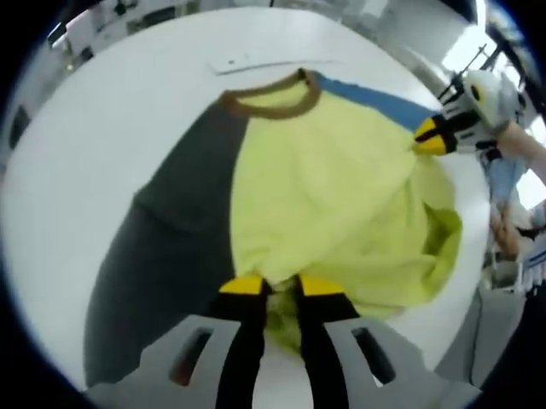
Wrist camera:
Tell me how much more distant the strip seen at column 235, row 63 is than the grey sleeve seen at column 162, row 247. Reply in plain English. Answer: The strip seen at column 235, row 63 is farther by 10.1 cm.
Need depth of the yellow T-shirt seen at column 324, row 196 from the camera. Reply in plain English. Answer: Approximately 15.5 cm.
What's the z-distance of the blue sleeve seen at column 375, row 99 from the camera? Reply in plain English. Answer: The camera is 24.8 cm from the blue sleeve seen at column 375, row 99.
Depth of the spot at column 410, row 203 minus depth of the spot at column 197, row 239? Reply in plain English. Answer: The spot at column 410, row 203 is 4.0 cm farther back.
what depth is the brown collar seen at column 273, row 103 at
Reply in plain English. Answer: Estimated at 18.7 cm.
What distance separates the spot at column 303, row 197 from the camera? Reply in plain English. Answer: Close to 15.1 cm.
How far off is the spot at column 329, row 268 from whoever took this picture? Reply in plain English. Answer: That's 12.0 cm.
